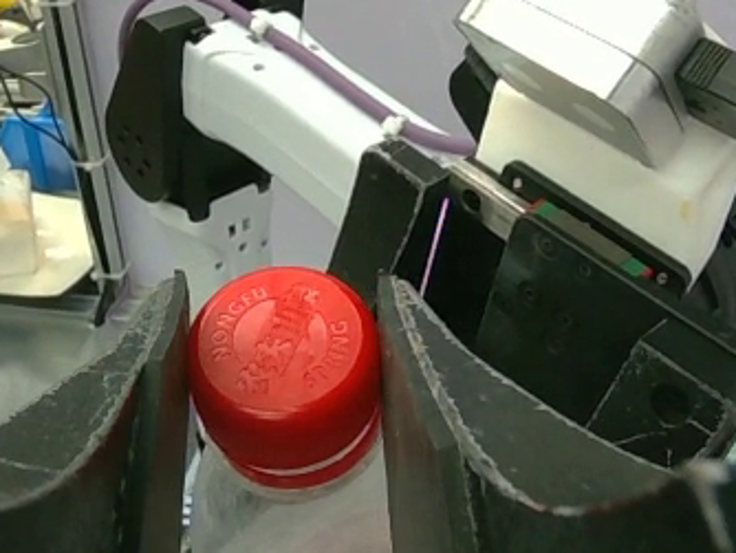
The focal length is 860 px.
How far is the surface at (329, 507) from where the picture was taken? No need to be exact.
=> I'd estimate 0.17 m.
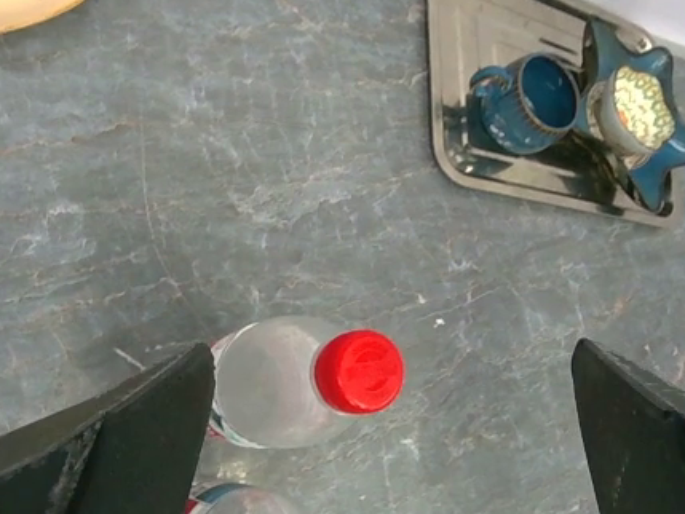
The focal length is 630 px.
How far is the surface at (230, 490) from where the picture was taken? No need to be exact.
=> I'd estimate 0.35 m.
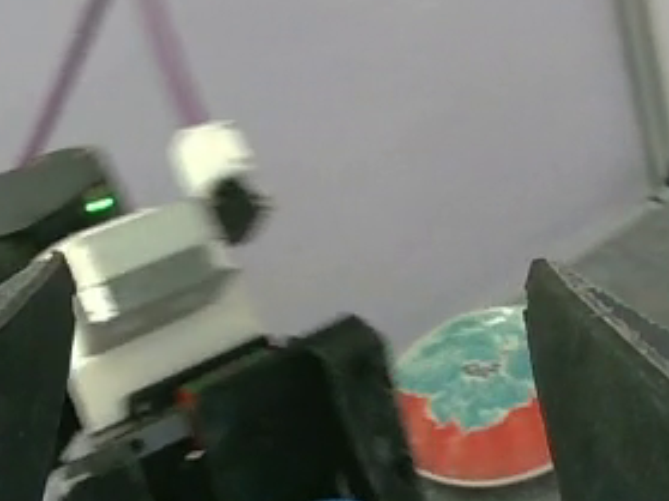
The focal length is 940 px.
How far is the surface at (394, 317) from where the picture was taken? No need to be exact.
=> I'd estimate 1.03 m.
